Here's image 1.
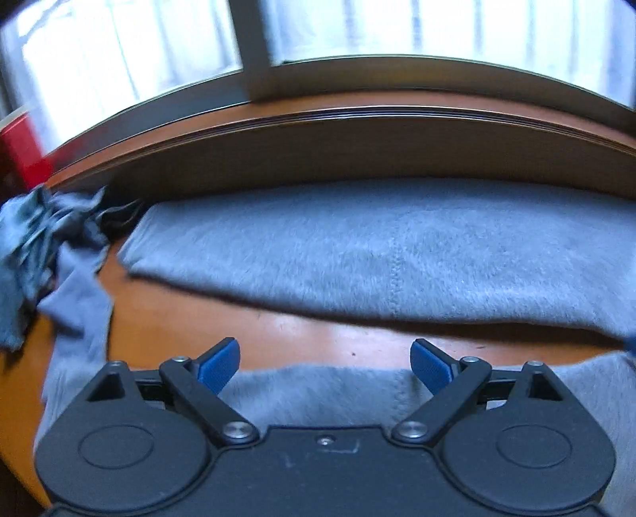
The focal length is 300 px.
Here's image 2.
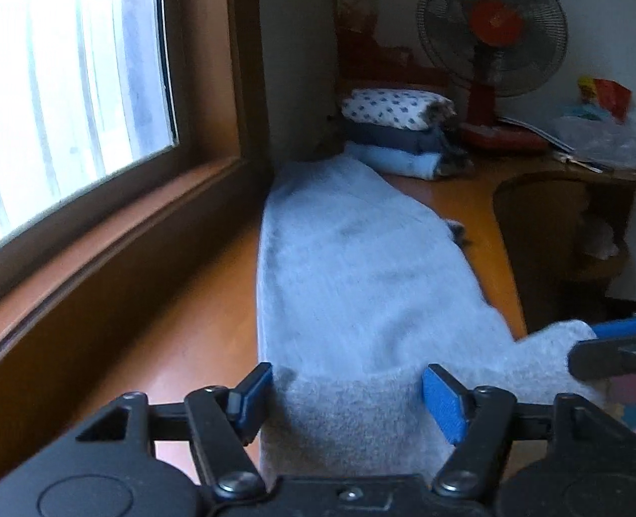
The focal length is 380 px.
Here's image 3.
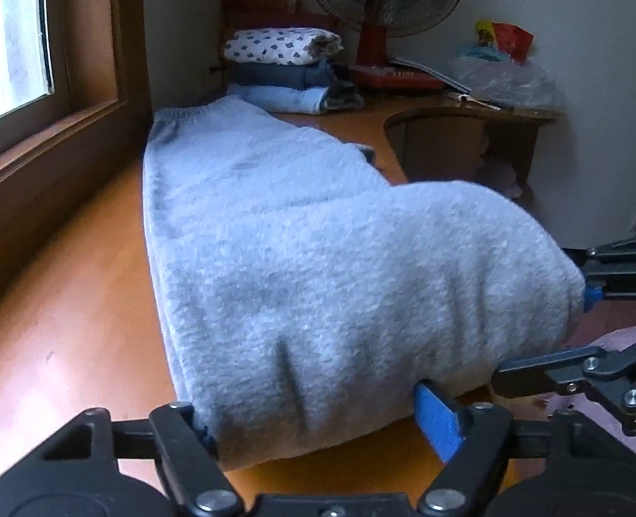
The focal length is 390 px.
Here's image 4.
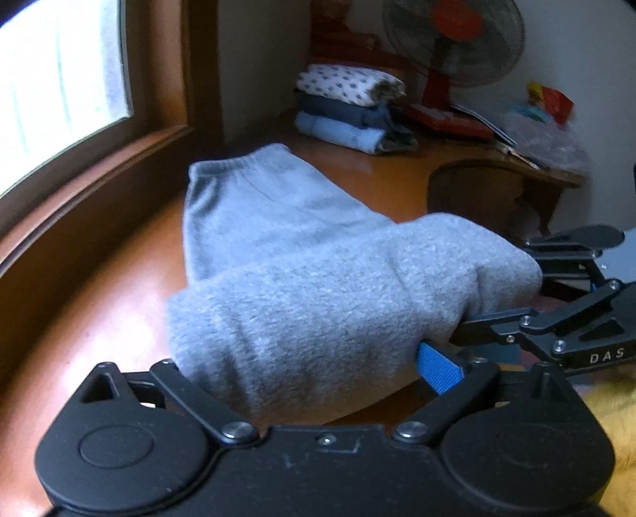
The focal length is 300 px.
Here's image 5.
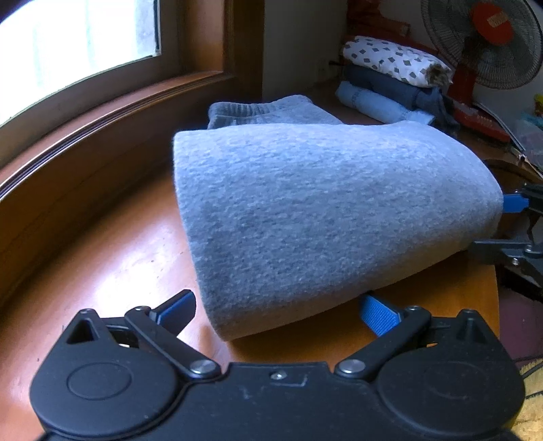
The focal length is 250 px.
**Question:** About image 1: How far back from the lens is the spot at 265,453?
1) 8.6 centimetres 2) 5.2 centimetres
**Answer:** 2) 5.2 centimetres

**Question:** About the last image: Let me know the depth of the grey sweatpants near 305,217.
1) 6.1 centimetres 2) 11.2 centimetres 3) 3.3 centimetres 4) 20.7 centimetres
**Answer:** 2) 11.2 centimetres

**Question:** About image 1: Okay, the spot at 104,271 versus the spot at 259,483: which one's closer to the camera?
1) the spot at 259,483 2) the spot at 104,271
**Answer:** 1) the spot at 259,483

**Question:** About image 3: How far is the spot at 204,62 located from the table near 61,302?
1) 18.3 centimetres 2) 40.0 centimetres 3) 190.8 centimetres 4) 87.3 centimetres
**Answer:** 4) 87.3 centimetres

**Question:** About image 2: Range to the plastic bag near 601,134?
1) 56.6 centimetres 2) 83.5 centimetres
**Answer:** 2) 83.5 centimetres

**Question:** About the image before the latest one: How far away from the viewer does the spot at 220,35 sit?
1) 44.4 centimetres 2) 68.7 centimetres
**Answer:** 1) 44.4 centimetres

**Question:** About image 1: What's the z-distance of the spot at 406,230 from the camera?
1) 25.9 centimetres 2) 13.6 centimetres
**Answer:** 1) 25.9 centimetres

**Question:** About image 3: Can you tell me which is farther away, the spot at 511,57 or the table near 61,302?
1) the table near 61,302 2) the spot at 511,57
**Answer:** 2) the spot at 511,57

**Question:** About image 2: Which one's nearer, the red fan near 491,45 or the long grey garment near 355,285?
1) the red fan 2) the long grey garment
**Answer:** 2) the long grey garment

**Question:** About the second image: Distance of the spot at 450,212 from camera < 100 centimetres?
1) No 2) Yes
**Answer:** 2) Yes

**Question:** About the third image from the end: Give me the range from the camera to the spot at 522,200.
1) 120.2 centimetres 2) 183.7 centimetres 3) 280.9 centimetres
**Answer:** 1) 120.2 centimetres

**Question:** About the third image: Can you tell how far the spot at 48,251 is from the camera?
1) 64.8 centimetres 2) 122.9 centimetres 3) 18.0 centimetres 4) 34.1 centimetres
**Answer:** 4) 34.1 centimetres

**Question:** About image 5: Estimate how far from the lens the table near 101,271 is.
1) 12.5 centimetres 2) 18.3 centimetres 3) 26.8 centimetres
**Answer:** 2) 18.3 centimetres

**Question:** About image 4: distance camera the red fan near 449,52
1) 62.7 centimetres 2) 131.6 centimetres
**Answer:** 1) 62.7 centimetres

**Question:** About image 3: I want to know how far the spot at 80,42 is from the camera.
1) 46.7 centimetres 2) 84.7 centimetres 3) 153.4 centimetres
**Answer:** 1) 46.7 centimetres

